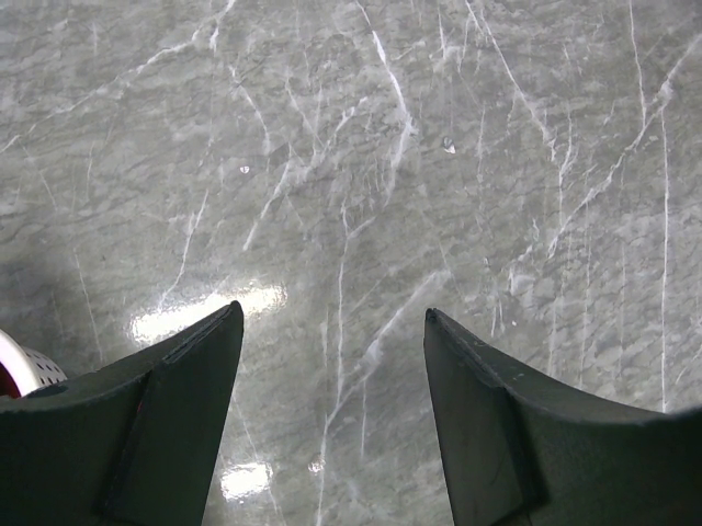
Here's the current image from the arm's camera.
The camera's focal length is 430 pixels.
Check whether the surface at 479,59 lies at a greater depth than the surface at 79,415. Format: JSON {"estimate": true}
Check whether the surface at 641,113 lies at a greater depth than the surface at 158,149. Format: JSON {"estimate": true}
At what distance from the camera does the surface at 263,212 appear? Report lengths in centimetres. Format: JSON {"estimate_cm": 34.7}
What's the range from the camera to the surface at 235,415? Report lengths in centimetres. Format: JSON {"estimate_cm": 32.1}
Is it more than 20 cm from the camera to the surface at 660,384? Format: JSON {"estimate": true}
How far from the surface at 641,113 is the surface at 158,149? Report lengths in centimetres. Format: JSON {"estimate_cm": 44.0}
